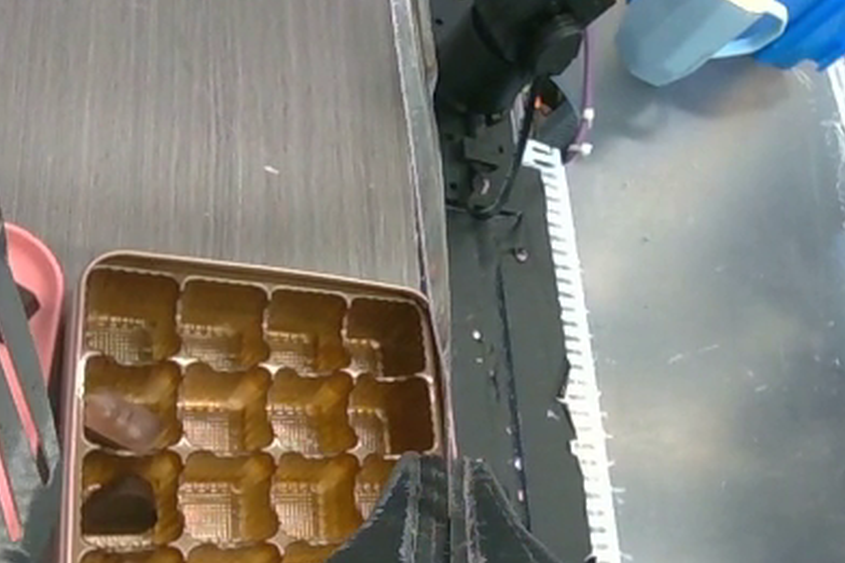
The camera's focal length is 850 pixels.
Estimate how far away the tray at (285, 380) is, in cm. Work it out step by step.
Actual size ≈ 18.2 cm
Opposite edges: (66, 430), (441, 450)
Size in pixels = √((441 - 66)² + (450 - 430)²) = 376 px
Distance = focal length · actual size / size in pixels = 850 · 18.2 / 376 = 41.1 cm
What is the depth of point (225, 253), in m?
0.48
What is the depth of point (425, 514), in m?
0.11
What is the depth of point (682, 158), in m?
0.71
